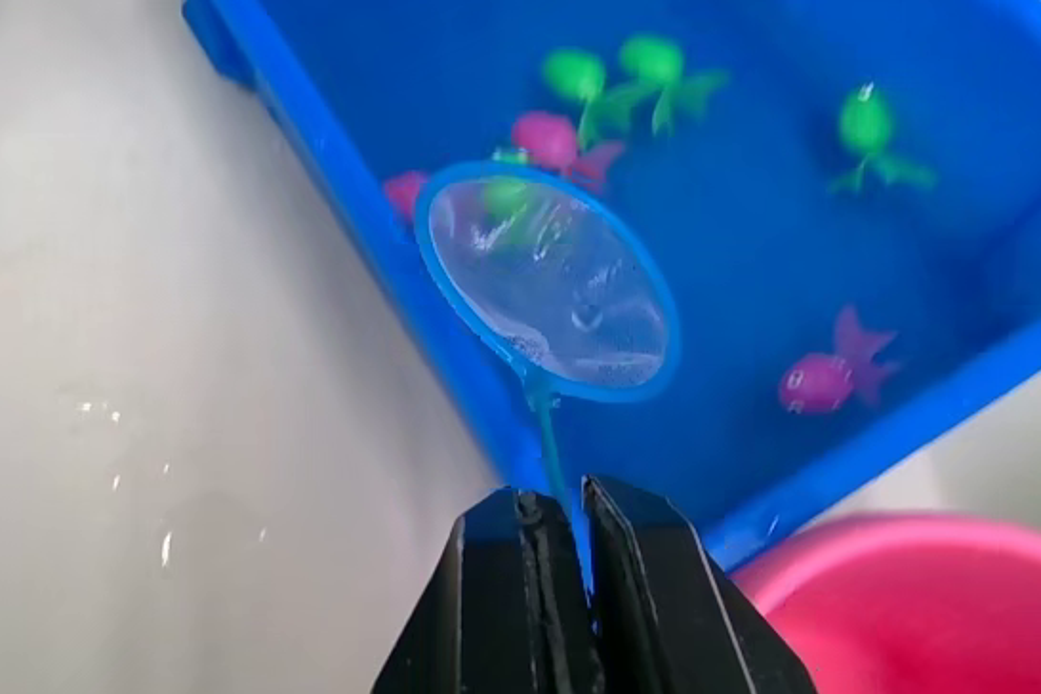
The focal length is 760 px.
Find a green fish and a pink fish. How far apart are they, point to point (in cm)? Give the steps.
Green fish: pixel (868, 124), depth ≈ 26.0 cm
Pink fish: pixel (822, 380), depth ≈ 23.3 cm
Difference in the image plane ≈ 9.6 cm
Depth difference = 26.0 − 23.3 = 2.7 cm
Total distance = √(difference in the image plane² + depth difference²) = √(9.6² + 2.7²) = 10.0 cm
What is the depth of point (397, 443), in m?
0.252
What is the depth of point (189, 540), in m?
0.240
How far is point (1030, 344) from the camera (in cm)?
18.2
